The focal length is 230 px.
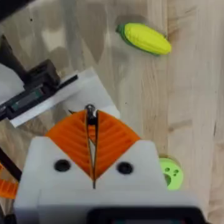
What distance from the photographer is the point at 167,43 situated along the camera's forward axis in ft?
1.166

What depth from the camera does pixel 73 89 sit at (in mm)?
194

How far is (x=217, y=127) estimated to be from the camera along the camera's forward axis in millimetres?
458

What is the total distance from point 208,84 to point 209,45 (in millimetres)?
68

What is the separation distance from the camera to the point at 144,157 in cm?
15.0

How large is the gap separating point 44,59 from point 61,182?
0.276m

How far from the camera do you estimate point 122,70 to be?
0.386 metres

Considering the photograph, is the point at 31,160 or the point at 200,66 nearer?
the point at 31,160

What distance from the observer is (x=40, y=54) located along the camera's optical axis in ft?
1.164

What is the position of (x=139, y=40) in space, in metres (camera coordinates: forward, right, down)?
(0.340, 0.040, -0.105)

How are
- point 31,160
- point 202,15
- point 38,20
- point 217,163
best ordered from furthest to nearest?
point 217,163
point 202,15
point 38,20
point 31,160

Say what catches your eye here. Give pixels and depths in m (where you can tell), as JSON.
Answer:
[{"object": "white holder", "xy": [72, 84], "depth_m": 0.193}, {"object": "yellow vegetable", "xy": [144, 37], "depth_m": 0.340}, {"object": "screw", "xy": [90, 111]}]

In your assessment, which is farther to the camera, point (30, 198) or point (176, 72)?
point (176, 72)

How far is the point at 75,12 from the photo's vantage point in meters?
0.339

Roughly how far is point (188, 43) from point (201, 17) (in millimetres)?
43

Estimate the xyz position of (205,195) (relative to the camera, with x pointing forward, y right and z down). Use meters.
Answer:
(0.527, 0.204, 0.184)

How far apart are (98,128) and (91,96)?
0.046m

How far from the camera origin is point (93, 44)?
36.1 centimetres
